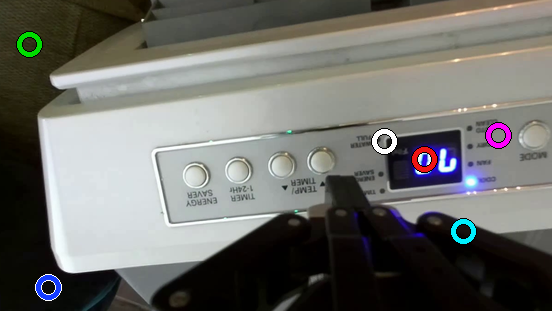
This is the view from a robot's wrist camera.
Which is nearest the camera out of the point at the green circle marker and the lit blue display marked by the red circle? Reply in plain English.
It's the lit blue display marked by the red circle.
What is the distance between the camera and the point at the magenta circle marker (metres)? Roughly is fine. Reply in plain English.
Depth: 0.18 m.
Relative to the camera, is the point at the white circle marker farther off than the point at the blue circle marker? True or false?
False
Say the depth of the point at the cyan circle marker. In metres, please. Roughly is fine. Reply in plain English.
I'd estimate 0.11 m.
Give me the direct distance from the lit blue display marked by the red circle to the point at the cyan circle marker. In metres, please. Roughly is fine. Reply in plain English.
0.08 m or so.
